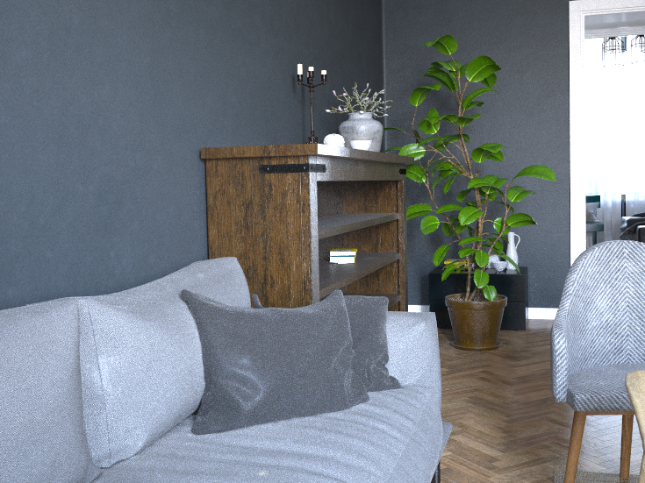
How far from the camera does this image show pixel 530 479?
2666 millimetres

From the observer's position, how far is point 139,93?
248cm

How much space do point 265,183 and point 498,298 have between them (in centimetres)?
250

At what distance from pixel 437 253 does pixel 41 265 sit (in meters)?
3.25

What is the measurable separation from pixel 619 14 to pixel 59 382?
212 inches

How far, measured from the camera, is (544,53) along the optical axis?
219 inches

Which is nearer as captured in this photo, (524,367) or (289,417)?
(289,417)

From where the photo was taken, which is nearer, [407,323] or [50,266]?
[50,266]

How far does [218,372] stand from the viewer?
1.93m

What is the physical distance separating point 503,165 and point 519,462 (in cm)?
324

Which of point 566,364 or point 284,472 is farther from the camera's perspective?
point 566,364

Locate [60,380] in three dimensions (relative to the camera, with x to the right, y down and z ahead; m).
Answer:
(-0.50, 0.26, 1.48)

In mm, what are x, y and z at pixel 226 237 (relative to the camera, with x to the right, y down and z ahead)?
(-356, -17, 2902)

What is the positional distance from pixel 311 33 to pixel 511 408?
7.21 feet

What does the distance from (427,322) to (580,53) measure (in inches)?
145

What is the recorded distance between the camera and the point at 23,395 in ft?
4.52

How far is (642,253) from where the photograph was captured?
8.54 ft

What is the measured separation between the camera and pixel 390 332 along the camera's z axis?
246cm

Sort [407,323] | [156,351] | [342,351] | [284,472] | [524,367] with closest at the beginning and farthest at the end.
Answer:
1. [284,472]
2. [156,351]
3. [342,351]
4. [407,323]
5. [524,367]

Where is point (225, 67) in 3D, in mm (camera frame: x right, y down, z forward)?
(-388, -700, 3124)

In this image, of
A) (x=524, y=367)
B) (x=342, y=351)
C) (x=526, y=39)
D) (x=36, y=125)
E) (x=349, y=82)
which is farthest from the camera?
(x=526, y=39)

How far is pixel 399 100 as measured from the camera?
589cm

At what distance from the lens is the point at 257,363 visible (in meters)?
1.95
